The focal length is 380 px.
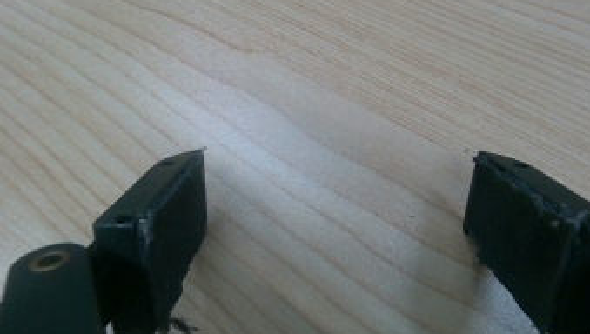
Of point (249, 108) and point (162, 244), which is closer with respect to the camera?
point (162, 244)

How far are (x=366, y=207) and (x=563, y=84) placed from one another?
84 millimetres

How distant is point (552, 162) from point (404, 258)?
0.057 metres

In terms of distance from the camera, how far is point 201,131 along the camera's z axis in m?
0.120

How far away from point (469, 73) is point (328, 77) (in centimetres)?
4.9

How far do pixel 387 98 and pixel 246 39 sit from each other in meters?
0.056

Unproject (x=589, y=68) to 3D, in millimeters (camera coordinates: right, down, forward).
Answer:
(103, -35, 130)

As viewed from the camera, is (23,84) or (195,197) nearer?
(195,197)

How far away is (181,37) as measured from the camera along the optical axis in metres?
0.139

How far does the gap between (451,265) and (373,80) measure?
6.4cm

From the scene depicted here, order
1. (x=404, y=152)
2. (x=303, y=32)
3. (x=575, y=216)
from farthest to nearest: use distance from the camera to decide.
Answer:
(x=303, y=32) → (x=404, y=152) → (x=575, y=216)

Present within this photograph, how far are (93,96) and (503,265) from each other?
129mm

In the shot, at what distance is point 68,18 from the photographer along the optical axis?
0.145m

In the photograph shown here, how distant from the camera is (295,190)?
0.361 ft

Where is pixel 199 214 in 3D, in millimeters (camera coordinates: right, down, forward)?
(-23, 11, 90)

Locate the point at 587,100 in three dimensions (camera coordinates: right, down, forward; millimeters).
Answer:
(98, -22, 124)

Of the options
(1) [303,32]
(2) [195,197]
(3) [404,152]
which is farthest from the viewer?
(1) [303,32]

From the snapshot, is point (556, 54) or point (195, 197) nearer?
point (195, 197)

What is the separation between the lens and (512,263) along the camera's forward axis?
74 millimetres

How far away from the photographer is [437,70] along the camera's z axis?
0.130 meters

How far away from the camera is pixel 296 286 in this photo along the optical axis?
9.8 centimetres

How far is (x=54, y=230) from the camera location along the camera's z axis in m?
0.106

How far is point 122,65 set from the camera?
133 millimetres
